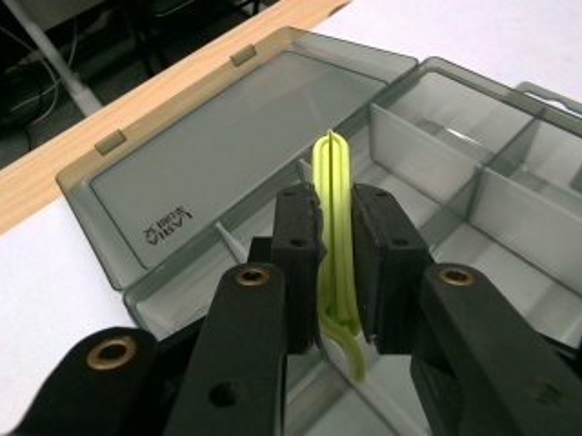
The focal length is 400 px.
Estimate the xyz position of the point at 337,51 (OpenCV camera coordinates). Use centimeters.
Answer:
(3.4, -12.2, 28.8)

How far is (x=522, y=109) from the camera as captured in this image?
0.182 metres

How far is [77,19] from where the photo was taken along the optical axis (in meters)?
1.502

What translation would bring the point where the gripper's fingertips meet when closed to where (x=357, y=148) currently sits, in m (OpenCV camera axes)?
(0.023, -0.040, 0.105)

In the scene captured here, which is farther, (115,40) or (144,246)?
(115,40)

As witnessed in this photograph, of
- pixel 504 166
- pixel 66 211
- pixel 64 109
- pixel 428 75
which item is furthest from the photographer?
pixel 64 109

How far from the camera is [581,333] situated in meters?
0.158

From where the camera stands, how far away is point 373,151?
0.725 feet

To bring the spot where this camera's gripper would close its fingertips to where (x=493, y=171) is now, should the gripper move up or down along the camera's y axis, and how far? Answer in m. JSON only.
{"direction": "up", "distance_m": 0.021}

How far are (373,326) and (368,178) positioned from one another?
149 millimetres

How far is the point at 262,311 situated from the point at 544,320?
15.3 centimetres

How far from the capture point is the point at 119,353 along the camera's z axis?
0.063 m

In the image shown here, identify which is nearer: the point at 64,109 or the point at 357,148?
the point at 357,148

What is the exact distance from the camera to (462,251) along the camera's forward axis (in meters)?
0.187

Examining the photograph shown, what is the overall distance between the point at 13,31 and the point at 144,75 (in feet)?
1.465

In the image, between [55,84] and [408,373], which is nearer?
[408,373]

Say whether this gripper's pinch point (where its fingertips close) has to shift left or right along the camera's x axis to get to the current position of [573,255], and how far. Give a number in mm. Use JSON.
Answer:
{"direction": "right", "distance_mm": 100}

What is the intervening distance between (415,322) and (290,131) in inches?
7.56

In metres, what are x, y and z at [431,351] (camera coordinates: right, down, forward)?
(0.026, 0.025, 0.072)

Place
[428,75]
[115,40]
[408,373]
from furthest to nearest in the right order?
1. [115,40]
2. [428,75]
3. [408,373]

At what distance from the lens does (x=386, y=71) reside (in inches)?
10.59

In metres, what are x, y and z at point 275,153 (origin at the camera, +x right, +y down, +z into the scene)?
(-0.009, -0.040, 0.245)

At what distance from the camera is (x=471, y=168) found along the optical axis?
0.549 feet

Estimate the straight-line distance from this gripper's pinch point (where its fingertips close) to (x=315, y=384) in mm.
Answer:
88

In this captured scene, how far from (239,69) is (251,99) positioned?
0.034m

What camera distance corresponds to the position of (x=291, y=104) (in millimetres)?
268
